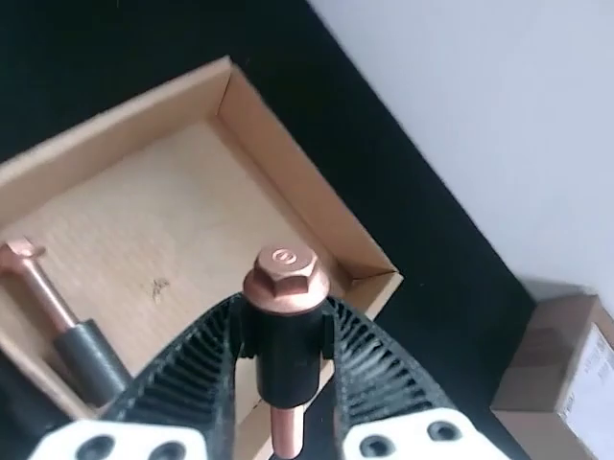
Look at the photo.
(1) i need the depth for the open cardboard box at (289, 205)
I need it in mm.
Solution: 280 mm
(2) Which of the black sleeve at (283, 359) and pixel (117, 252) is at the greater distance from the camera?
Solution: pixel (117, 252)
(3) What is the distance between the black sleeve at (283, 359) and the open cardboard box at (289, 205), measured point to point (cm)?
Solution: 17.0 cm
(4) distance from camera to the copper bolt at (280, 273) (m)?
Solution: 0.107 m
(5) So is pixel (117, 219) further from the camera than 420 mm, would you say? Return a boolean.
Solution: false
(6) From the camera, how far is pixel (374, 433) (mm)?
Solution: 78 mm
